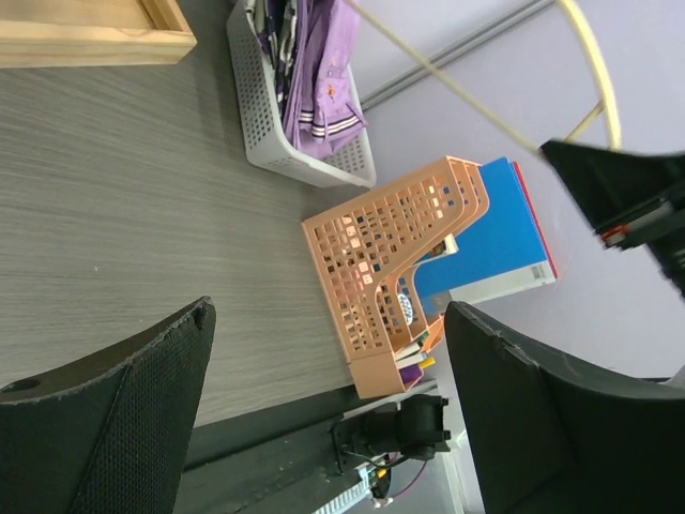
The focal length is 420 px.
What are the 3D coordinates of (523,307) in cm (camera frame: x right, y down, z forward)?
(38.1, 10.2, 88.5)

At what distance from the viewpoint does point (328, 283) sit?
2.364 ft

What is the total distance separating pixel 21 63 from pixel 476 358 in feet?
1.700

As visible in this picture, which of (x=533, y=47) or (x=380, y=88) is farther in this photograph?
(x=380, y=88)

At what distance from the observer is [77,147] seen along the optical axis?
0.445 metres

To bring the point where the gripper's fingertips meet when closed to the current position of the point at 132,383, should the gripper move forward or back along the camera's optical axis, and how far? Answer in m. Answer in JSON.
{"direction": "back", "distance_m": 0.062}

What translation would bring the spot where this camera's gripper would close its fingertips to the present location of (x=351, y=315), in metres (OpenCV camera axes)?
(0.017, 0.075, 0.557)

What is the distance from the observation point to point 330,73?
687 millimetres

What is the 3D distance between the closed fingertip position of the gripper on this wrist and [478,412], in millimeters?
58

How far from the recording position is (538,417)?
85mm

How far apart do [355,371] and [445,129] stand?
0.629 metres

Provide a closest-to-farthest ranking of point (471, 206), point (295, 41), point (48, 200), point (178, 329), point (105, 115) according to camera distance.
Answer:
point (178, 329) → point (48, 200) → point (105, 115) → point (295, 41) → point (471, 206)

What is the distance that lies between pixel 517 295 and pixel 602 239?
60.2 cm

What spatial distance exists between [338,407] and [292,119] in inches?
17.81

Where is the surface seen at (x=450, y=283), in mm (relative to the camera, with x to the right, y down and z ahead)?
(210, 47, 832)

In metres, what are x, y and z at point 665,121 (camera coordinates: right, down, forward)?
(0.593, -0.254, 0.766)

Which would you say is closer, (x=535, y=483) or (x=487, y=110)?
(x=535, y=483)

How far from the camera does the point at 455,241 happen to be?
0.801m

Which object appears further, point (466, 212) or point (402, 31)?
point (402, 31)

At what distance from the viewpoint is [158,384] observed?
10.1cm

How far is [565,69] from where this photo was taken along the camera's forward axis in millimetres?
868

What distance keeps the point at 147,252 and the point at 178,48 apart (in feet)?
0.946

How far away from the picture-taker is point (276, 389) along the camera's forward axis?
22.51 inches

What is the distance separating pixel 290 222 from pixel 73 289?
36.3 cm

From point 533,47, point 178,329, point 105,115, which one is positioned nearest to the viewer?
point 178,329

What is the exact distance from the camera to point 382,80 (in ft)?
3.542

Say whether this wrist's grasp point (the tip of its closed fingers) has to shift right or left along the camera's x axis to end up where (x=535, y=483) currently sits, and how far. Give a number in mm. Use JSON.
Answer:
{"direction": "right", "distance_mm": 43}
